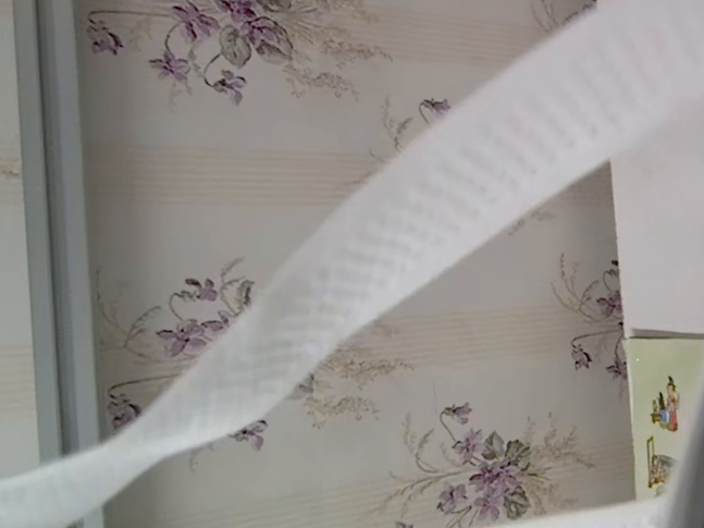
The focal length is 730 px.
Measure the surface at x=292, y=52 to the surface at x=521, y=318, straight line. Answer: Best guess: 261 mm.
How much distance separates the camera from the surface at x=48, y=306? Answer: The surface at x=48, y=306 sits about 514 mm away.
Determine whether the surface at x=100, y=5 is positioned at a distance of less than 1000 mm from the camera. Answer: yes
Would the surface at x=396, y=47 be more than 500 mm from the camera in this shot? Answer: yes
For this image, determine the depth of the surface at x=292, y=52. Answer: That's 599 mm.
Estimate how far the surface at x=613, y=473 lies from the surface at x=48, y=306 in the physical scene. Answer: 427 mm
